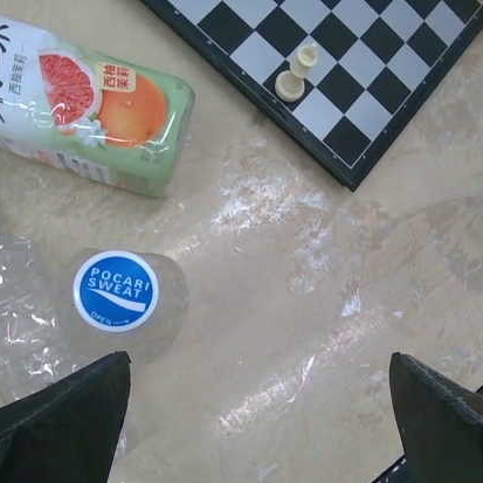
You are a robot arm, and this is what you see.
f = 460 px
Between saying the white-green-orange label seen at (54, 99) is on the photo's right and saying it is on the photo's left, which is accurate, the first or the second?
the second
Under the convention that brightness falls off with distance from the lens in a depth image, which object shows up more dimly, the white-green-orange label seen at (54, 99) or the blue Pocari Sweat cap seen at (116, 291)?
the white-green-orange label
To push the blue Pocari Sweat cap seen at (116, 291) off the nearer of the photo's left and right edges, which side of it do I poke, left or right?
right
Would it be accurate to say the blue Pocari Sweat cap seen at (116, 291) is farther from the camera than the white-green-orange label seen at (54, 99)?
no
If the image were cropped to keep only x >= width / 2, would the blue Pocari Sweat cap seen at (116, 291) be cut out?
yes
